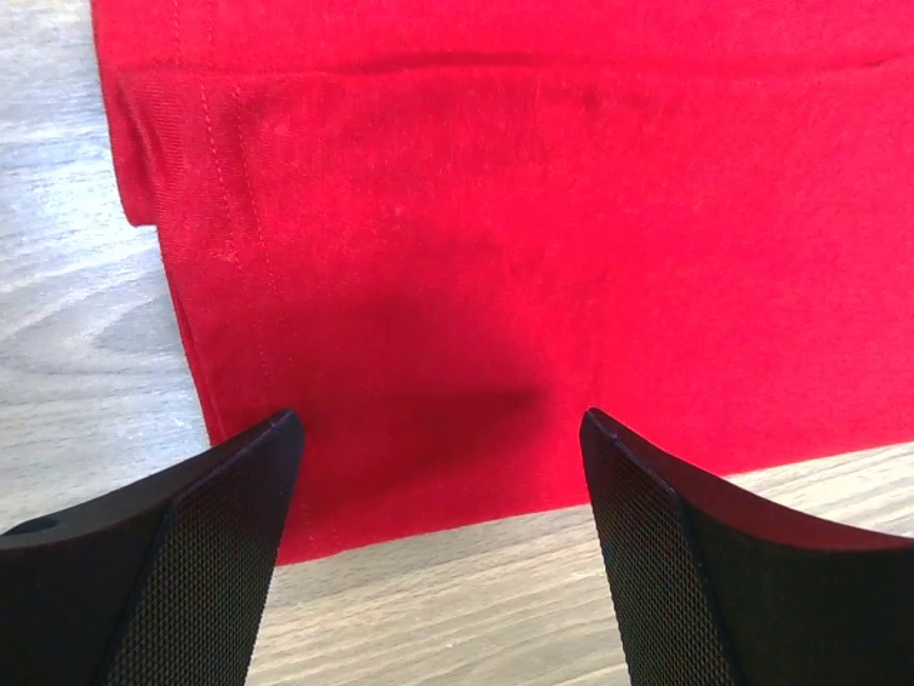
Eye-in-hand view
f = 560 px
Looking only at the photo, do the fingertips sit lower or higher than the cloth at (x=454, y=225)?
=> Lower.
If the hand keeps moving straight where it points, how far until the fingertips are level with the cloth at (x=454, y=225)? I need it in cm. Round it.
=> 3 centimeters.
